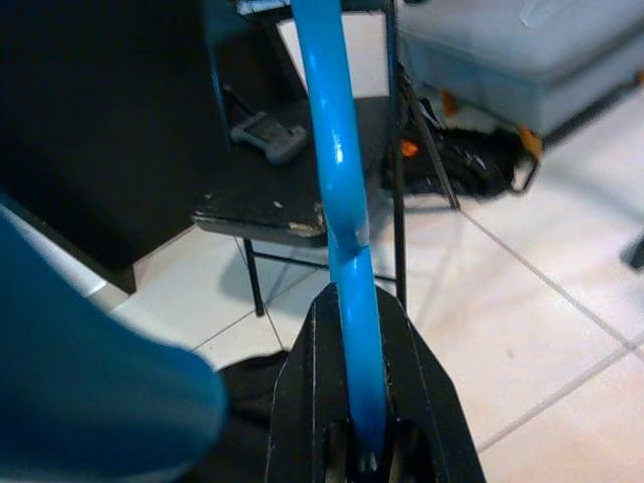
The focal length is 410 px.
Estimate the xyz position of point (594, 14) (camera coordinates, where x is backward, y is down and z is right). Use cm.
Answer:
(-75.8, -40.9, 50.8)

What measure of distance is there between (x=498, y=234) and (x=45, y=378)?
96.2 cm

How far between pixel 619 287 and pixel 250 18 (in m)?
0.850

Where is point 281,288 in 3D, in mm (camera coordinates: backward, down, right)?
(-1087, 143, -107)

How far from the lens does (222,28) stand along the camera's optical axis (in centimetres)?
79.5

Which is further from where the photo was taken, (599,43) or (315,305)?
(599,43)

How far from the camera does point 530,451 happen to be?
664 mm

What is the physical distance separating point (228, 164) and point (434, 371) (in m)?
0.826

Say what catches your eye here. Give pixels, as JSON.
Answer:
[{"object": "blue plastic hanger", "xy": [337, 151]}]

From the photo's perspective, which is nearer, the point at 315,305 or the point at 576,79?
the point at 315,305

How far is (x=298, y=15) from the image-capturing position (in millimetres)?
65

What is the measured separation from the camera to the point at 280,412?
0.069 metres

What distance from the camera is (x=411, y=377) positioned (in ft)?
0.238

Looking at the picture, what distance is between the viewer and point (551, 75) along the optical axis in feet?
2.535

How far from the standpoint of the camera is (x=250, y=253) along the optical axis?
0.984m

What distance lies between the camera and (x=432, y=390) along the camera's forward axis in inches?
2.79

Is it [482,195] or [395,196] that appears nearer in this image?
[395,196]

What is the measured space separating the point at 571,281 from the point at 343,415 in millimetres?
888
